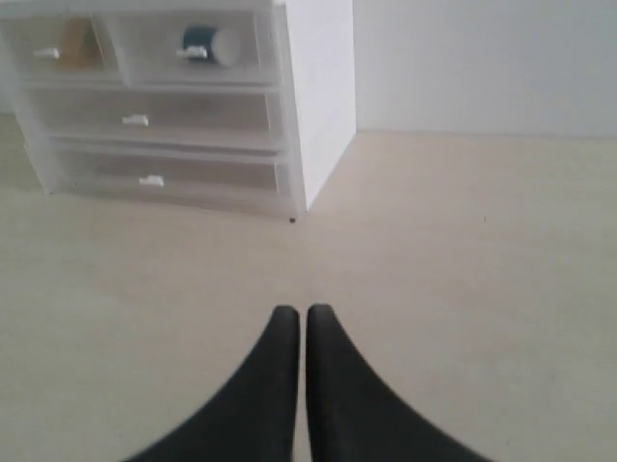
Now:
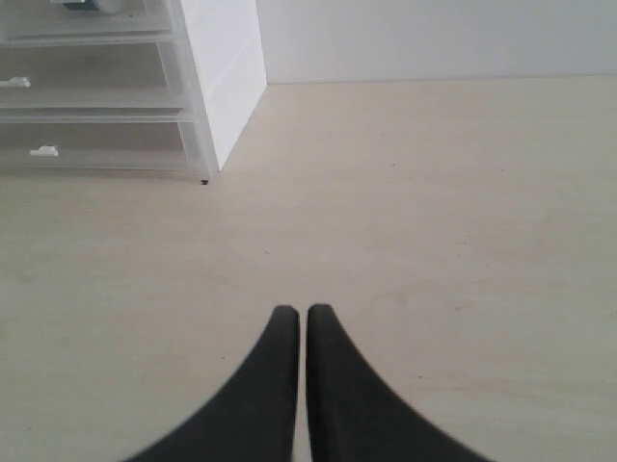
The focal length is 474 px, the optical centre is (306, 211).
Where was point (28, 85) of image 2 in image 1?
[146, 123]
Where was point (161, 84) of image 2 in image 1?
[263, 129]
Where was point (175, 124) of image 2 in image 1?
[272, 165]
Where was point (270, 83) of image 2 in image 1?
[360, 128]
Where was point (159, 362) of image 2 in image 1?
hidden
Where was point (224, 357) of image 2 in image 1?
hidden
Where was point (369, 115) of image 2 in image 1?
[458, 166]
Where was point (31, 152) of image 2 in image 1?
[140, 180]
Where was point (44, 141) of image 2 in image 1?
[153, 171]
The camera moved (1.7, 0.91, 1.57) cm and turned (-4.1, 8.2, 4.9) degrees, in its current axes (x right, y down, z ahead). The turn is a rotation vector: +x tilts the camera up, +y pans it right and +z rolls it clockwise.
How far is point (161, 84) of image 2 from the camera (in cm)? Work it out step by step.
Match in image 1: (263, 129)
Lens distortion: small
With the camera's turn undone = (263, 129) rotated by (4.1, -8.2, -4.9) degrees = (183, 98)
Disparity in x = 183 - 161 = 22 px
Pixels from centre = 183 - 306 = -123 px
Depth = (focal length · move right - pixels from centre · move ahead) / disparity = (474 · 1.7 - (-123) · 1.57) / 22 = (805.8 - (-193.11)) / 22 = 998.91 / 22 = 45.4 cm
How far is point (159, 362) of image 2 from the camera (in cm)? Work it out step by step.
Match in image 1: hidden, so can't triangulate
Estimated depth ≈ 32.7 cm
